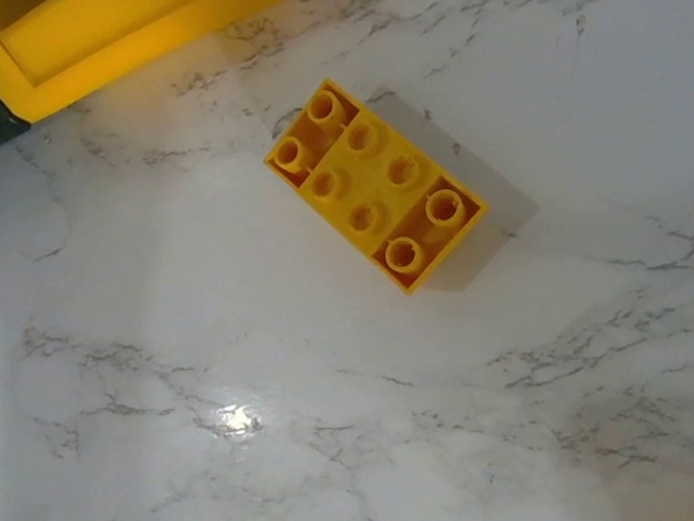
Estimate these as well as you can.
Side to side, the width of the yellow lego at pixel (403, 211) is about 1.2 inches.
Looking through the camera, the yellow lego at pixel (403, 211) is about 6.1 inches away.
